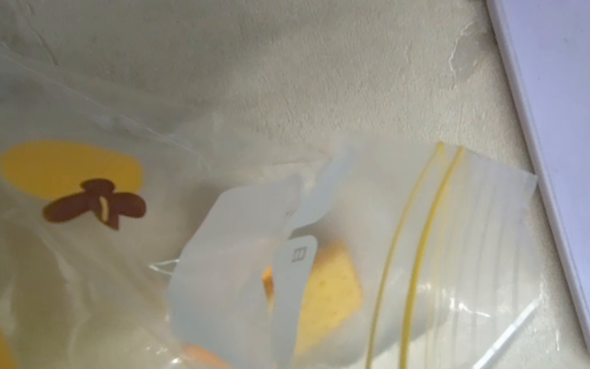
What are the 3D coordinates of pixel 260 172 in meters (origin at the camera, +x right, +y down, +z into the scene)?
(-0.011, -0.003, 0.169)

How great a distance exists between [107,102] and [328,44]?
76 millimetres

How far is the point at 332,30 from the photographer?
166mm

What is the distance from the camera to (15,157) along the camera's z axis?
0.164 metres

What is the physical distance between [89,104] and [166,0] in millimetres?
41

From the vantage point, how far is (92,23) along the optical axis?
6.51 inches

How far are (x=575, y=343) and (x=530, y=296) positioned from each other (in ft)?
0.126

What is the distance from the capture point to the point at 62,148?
16.5 cm

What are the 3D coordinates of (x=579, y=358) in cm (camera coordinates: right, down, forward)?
(13.7, 7.9, 18.1)

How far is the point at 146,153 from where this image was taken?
0.549ft

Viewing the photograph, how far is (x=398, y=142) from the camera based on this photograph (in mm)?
170

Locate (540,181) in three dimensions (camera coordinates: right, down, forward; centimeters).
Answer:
(10.5, -0.2, 16.9)

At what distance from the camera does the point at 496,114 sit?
16.9cm

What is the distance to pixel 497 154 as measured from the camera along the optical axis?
171 millimetres

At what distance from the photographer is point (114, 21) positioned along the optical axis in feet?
0.542
